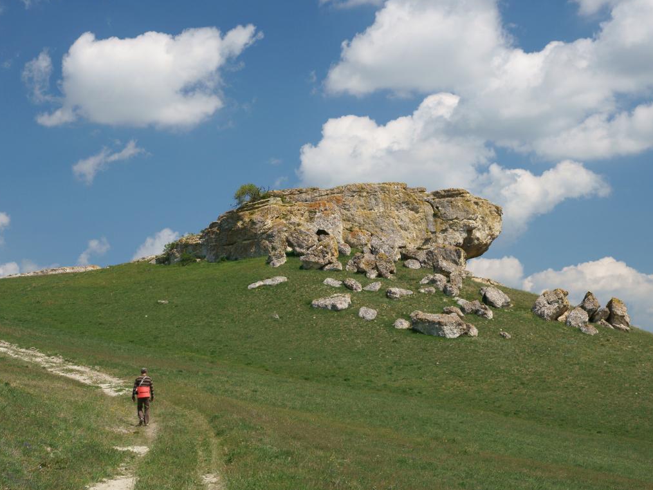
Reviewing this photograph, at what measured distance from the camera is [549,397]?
54801 millimetres

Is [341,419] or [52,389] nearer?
[52,389]

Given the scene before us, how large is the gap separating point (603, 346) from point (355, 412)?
44.4m

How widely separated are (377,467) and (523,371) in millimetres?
42997

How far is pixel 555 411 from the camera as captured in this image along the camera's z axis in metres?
51.1

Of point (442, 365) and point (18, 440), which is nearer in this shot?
point (18, 440)

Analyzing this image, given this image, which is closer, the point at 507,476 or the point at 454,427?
the point at 507,476

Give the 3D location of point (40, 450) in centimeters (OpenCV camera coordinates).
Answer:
(-962, 691, 1888)

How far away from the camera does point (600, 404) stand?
54.0 meters

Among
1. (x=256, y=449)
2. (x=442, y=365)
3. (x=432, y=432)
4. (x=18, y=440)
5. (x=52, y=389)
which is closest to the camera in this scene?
(x=18, y=440)

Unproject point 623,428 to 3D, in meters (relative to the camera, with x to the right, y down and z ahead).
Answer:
(24.55, 15.25, 48.19)

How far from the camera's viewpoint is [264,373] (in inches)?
2238

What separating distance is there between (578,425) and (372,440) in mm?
26471

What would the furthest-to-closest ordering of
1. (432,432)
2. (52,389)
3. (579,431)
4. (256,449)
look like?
1. (579,431)
2. (432,432)
3. (52,389)
4. (256,449)

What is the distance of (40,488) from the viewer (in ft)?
50.6

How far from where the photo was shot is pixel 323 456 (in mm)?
22863

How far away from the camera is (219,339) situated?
6879 centimetres

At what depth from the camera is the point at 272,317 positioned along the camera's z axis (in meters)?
75.2

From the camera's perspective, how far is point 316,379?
5646 centimetres

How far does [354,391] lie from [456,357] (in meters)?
18.0

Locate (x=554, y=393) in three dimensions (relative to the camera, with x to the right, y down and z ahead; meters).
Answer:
(22.02, 14.39, 56.08)

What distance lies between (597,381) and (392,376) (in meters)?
21.4

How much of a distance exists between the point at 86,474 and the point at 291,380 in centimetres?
3605
